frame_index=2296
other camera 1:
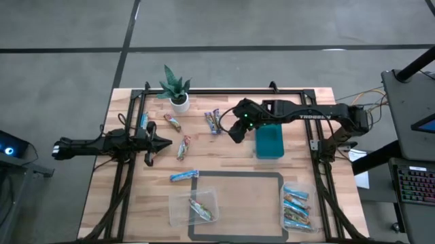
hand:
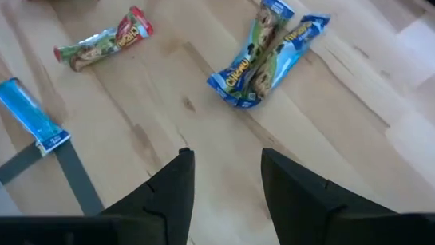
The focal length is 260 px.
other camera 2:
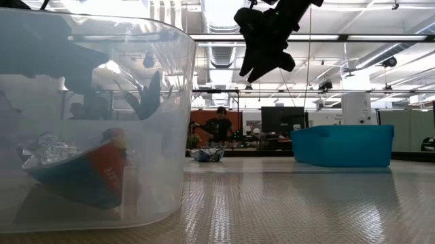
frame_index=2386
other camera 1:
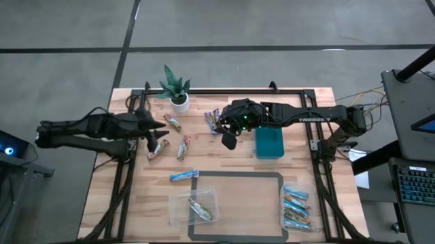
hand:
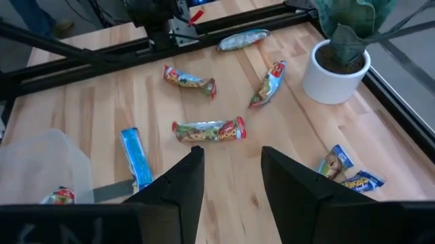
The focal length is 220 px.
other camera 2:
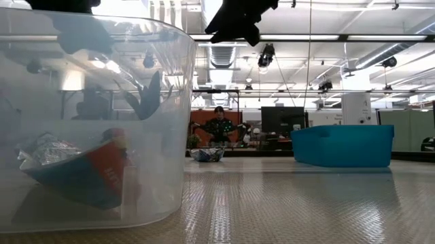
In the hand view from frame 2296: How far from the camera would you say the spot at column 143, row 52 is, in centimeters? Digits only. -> 32.7
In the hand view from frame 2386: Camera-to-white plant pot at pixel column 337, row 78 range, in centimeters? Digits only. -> 35.2
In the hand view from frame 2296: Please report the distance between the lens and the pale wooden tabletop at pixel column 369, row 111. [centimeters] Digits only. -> 27.6
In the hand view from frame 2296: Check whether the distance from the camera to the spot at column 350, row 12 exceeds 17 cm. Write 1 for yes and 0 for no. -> 1
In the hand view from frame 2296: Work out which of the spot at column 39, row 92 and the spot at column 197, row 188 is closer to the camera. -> spot at column 197, row 188
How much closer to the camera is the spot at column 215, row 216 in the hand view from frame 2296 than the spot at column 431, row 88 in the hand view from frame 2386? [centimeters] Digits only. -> 110.7
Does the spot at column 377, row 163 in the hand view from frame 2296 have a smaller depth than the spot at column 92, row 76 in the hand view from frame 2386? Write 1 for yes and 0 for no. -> 1
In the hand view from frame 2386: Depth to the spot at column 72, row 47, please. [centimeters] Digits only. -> 45.8
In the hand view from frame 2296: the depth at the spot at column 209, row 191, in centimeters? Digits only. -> 28.0
